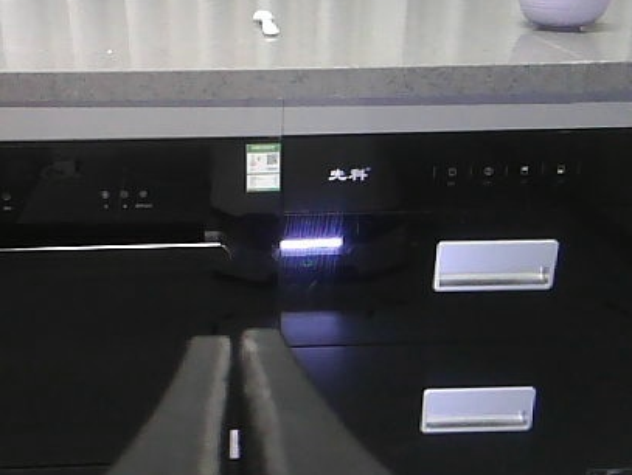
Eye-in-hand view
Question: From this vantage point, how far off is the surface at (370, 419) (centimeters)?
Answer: roughly 118.2 centimeters

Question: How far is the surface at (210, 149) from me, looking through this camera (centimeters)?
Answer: roughly 97.0 centimeters

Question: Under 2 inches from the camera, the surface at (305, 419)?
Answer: no

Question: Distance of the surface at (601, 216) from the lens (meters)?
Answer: roughly 1.086 meters

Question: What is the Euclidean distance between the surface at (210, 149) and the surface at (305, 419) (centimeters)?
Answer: roughly 89.7 centimeters

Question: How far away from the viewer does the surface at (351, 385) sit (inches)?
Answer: roughly 45.3 inches

